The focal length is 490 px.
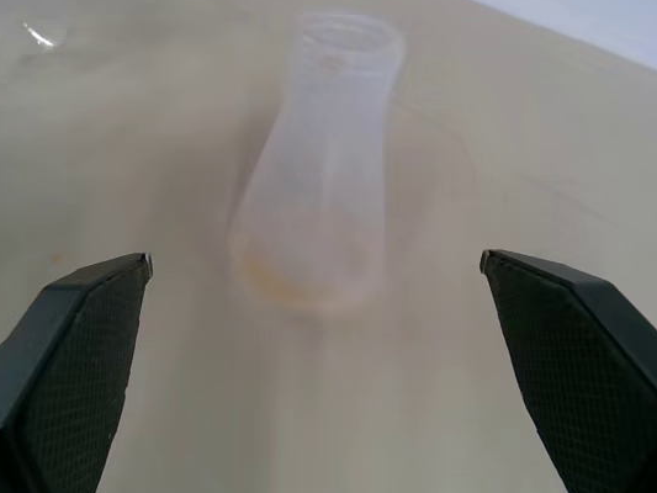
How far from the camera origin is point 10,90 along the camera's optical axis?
0.358 metres

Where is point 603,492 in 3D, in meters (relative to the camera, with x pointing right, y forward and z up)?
(0.037, 0.068, -0.033)

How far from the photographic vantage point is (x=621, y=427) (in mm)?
65

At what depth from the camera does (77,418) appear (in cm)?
6.5

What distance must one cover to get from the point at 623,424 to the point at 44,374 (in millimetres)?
73

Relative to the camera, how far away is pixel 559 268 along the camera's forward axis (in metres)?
0.084

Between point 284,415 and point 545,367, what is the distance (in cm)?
15.7

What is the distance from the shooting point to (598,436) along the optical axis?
0.069 m

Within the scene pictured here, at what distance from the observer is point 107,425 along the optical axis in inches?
2.97

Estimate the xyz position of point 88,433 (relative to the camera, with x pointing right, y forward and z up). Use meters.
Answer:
(-0.035, 0.068, -0.027)

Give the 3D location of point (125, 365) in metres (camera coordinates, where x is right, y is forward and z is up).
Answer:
(-0.036, 0.084, -0.021)

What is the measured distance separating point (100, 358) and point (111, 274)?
0.60 inches

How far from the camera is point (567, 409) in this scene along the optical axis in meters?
0.075

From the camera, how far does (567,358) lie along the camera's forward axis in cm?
7.5

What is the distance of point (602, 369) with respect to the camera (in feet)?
0.223
